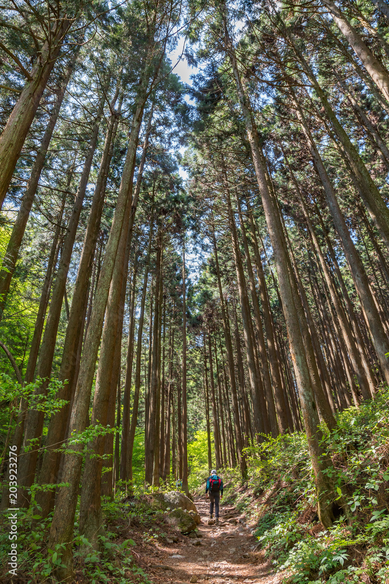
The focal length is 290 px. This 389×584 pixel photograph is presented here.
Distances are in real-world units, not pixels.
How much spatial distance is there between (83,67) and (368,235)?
649 inches

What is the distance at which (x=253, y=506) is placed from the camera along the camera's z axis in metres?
9.29

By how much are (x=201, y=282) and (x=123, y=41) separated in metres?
14.6

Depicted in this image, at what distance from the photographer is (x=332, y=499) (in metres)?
4.69

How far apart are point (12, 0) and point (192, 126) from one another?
8.38 m

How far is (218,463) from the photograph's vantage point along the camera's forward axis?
2200cm

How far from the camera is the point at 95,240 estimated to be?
8414 mm

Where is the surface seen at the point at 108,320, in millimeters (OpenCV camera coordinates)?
(-1863, 615, 6254)

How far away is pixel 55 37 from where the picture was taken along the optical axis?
5137 millimetres

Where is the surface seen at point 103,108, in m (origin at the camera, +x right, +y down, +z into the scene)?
(-3.54, -7.12, 11.20)

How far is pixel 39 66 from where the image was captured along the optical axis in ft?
17.3

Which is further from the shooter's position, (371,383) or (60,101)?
(371,383)

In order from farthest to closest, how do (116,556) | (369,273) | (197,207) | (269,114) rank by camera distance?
(369,273) → (197,207) → (269,114) → (116,556)

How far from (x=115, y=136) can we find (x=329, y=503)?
440 inches

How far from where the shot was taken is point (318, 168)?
1020cm

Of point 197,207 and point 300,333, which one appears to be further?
point 197,207

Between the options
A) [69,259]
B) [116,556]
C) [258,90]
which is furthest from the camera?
[258,90]

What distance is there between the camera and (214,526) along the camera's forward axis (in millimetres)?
9828

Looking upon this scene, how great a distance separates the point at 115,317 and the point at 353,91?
15.4 meters

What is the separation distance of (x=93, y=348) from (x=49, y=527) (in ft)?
10.6

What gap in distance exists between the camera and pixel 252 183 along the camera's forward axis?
9680 millimetres

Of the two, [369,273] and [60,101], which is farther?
[369,273]

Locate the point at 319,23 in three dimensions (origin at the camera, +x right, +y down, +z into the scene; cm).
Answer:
(434, -935, 1002)
